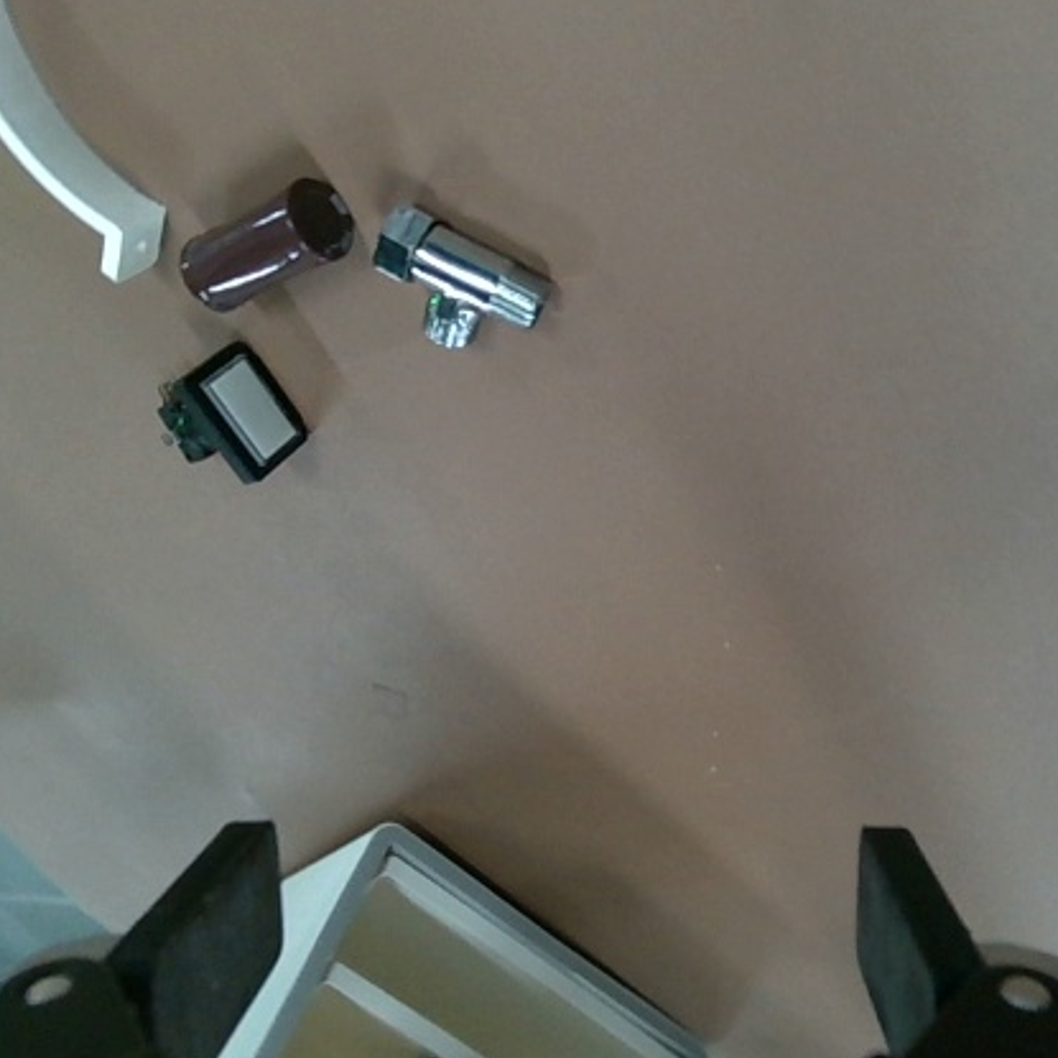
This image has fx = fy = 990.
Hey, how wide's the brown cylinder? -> About 24 millimeters.
